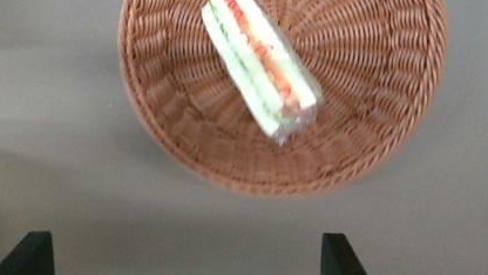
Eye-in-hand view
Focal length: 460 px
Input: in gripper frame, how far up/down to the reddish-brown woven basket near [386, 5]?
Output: Up 3.5 inches
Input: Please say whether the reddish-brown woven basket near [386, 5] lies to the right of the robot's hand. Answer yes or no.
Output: Yes
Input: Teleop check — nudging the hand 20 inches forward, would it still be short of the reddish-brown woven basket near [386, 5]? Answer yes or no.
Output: No
